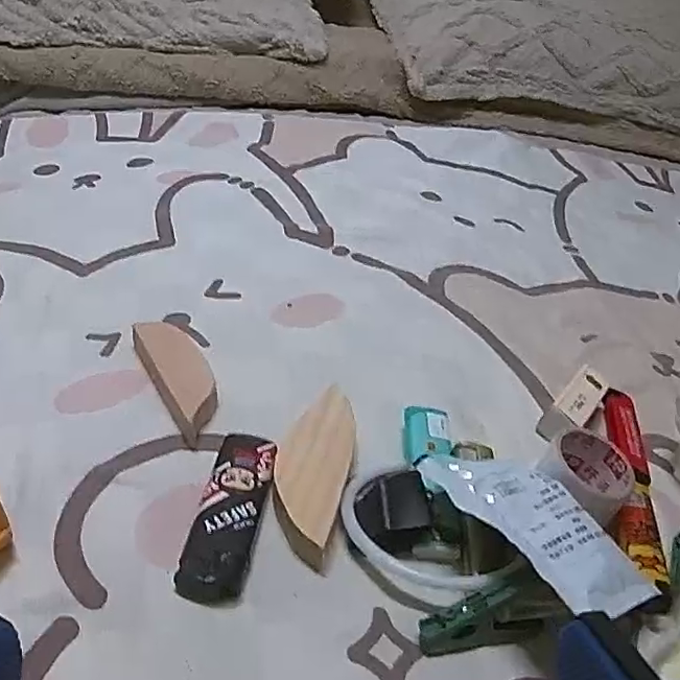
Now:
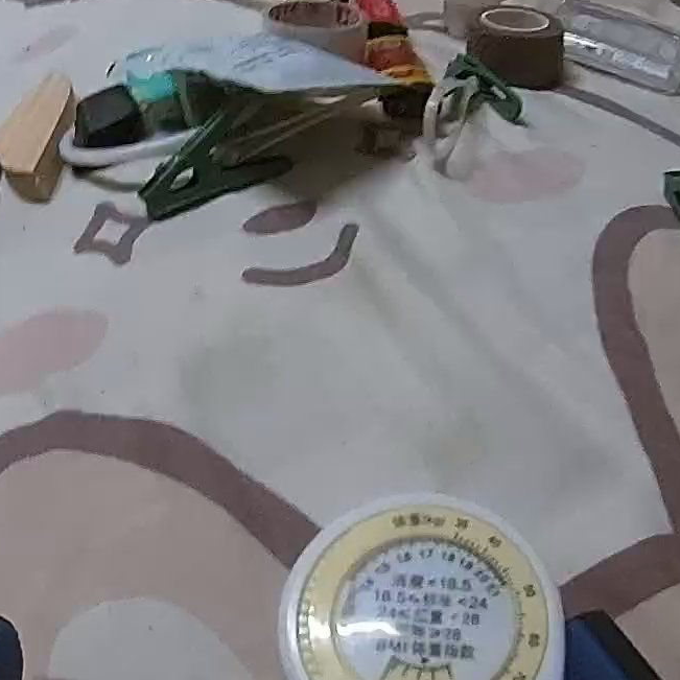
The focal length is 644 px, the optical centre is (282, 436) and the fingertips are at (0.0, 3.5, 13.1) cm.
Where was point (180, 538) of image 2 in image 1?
out of view
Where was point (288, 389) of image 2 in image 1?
out of view
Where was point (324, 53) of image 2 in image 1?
[606, 541]
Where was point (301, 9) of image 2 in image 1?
[581, 445]
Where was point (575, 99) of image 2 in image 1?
out of view
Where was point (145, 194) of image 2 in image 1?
[425, 629]
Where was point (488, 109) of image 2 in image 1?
out of view
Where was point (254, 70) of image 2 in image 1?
[559, 560]
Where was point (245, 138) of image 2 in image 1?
[521, 605]
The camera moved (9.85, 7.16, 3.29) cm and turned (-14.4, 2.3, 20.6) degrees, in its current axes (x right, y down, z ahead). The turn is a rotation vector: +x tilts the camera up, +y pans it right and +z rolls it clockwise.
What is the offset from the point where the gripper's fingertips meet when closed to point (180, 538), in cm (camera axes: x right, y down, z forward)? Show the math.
Match in image 1: out of view, so can't triangulate
Depth by eye ≈ 13.7 cm
Right of the camera = (x − centre x) × depth ÷ focal length = (180 − 282) × 13.7 ÷ 644 = -2.2 cm
Down from the camera = (y − centre y) × depth ÷ focal length = (538 − 436) × 13.7 ÷ 644 = 2.2 cm
Offset = (right, down, depth) − fingertips = (-2.2, 2.2, 13.7) − (0.0, 3.5, 13.1) = (-2.2, -1.3, 0.6) cm
Between the fingers? maybe
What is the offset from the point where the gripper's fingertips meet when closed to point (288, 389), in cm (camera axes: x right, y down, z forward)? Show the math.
Match in image 1: out of view, so can't triangulate
Depth by eye ≈ 15.5 cm
Right of the camera = (x − centre x) × depth ÷ focal length = (288 − 282) × 15.5 ÷ 644 = 0.1 cm
Down from the camera = (y − centre y) × depth ÷ focal length = (389 − 436) × 15.5 ÷ 644 = -1.1 cm
Offset = (right, down, depth) − fingertips = (0.1, -1.1, 15.5) − (0.0, 3.5, 13.1) = (0.1, -4.6, 2.4) cm
Between the fingers? no
